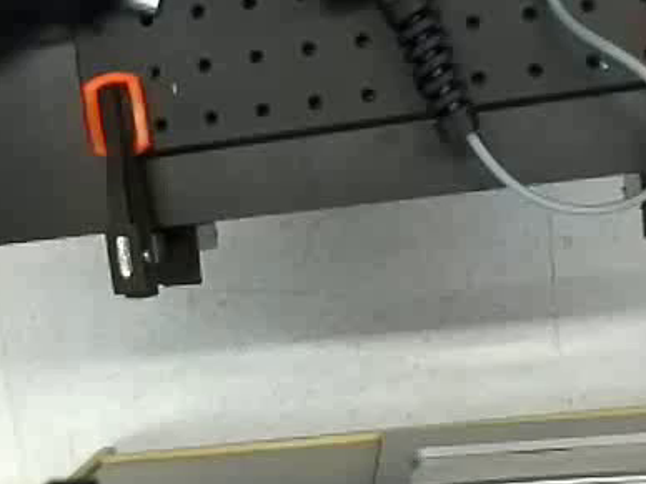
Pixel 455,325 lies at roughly 53 inches from the camera.
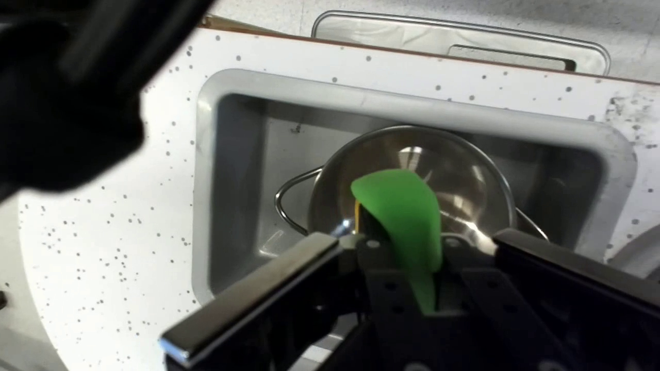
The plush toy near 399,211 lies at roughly 5 inches from the camera.
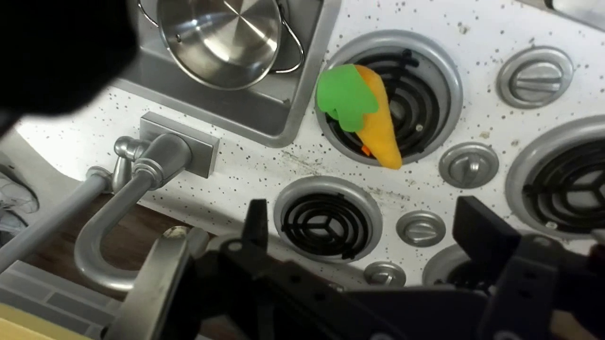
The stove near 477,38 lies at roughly 11 inches from the camera.
